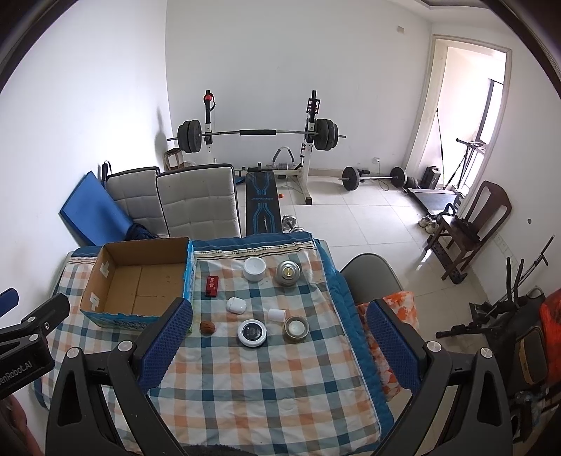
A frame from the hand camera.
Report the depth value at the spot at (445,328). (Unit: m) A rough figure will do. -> Around 1.2 metres.
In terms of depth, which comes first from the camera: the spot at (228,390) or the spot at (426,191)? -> The spot at (228,390) is nearer the lens.
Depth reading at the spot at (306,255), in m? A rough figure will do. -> Close to 0.7 metres.
